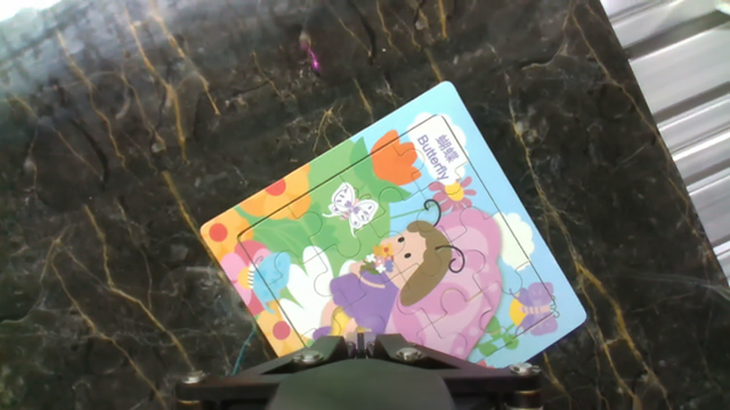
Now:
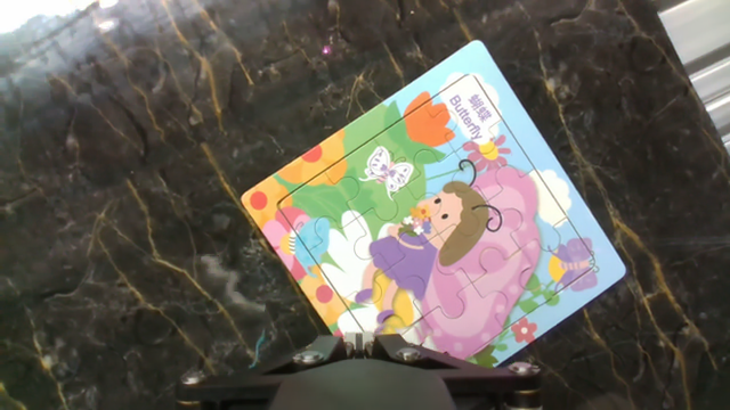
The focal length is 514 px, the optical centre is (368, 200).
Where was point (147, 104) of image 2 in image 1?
[110, 129]
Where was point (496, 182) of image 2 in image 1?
[461, 223]
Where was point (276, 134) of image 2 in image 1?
[240, 166]
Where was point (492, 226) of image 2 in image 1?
[454, 266]
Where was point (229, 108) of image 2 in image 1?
[194, 137]
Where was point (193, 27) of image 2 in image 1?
[160, 54]
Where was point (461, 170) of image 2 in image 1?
[426, 209]
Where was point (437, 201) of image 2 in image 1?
[400, 239]
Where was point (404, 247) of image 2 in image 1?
[365, 285]
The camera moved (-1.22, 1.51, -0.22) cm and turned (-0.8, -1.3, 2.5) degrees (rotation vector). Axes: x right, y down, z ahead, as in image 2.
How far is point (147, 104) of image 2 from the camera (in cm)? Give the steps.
Match in image 1: (110, 129)
Lens distortion: small
Corrected for the turn = (110, 129) rotated by (0.8, 1.3, -2.5) degrees = (121, 133)
Disparity in y = 133 − 104 = 29 px
Pixels from centre = 133 − 200 = -67 px
Depth = (focal length × move down − pixels from centre × move ahead) ÷ disparity = (514 × 1.51 − (-67) × (-0.22)) ÷ 29 = (776.14 − 14.74) ÷ 29 = 761.4 ÷ 29 = 26.3 cm
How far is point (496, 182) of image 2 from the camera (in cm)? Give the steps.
Match in image 1: (461, 223)
Lens distortion: small
Corrected for the turn = (461, 223) rotated by (0.8, 1.3, -2.5) degrees = (474, 212)
Disparity in y = 212 − 182 = 30 px
Pixels from centre = 212 − 200 = 12 px
Depth = (focal length × move down − pixels from centre × move ahead) ÷ disparity = (514 × 1.51 − 12 × (-0.22)) ÷ 30 = (776.14 − (-2.64)) ÷ 30 = 778.78 ÷ 30 = 26.0 cm
